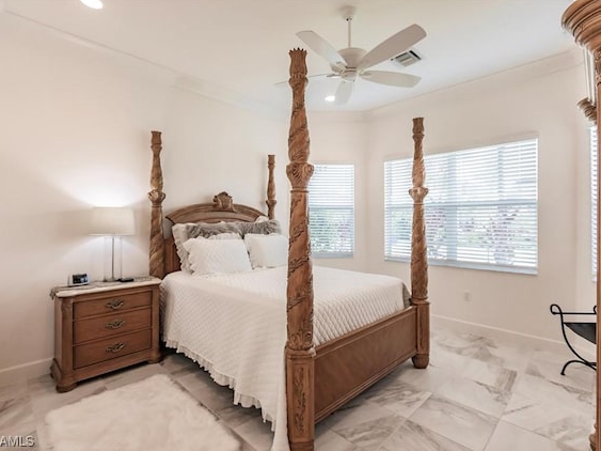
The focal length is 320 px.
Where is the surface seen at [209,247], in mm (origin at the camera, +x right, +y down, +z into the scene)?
(-905, 219, 3190)

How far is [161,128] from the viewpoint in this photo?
354cm

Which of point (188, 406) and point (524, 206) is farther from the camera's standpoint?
point (524, 206)

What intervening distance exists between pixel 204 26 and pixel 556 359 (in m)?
4.39

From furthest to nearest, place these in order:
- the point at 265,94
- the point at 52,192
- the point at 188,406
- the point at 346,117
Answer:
the point at 346,117 > the point at 265,94 > the point at 52,192 > the point at 188,406

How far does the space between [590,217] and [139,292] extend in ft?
13.9

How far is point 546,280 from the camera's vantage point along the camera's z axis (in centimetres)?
328

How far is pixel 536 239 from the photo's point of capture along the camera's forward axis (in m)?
3.34

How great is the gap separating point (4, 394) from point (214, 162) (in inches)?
112

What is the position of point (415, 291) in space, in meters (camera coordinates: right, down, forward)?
(1.06, 0.61, 2.94)

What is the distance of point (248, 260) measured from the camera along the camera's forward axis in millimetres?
3428

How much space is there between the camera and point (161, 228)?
3.43m

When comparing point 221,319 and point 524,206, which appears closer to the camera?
point 221,319

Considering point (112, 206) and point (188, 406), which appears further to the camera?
point (112, 206)

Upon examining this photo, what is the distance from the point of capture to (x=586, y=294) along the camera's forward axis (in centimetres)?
302

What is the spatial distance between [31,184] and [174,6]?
73.6 inches

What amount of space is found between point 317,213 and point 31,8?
12.2ft

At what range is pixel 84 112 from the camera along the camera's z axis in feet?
9.81

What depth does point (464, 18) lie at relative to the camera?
2542 millimetres

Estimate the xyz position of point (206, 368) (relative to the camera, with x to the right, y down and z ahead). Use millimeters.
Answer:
(-742, 1127, 2525)

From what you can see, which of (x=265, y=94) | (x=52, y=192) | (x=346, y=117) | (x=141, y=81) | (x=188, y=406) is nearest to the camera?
(x=188, y=406)

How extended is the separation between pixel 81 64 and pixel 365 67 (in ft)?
8.52

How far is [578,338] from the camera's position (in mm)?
3121
